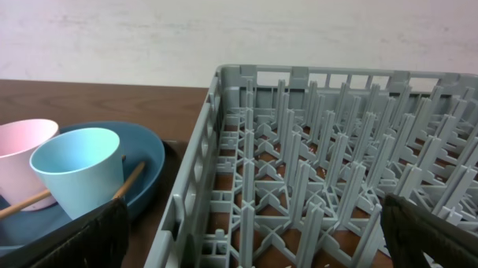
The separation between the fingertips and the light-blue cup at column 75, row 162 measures 26.9 centimetres.
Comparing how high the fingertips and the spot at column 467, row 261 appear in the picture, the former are higher.
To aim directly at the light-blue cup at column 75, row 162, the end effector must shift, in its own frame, down.
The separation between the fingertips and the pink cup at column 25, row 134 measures 32.8 centimetres.
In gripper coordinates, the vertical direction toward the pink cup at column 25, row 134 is down.
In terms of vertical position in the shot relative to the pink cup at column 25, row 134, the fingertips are further down.
